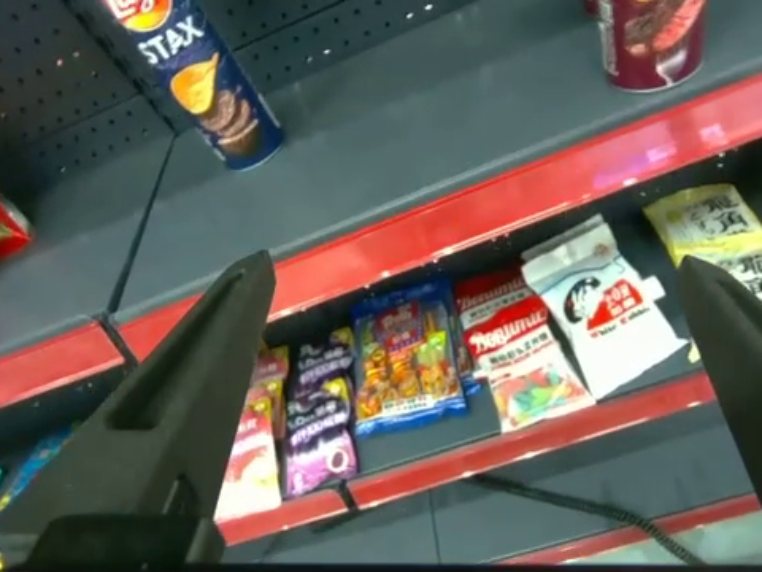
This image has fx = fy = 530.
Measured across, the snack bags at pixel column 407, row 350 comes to 16.0cm.
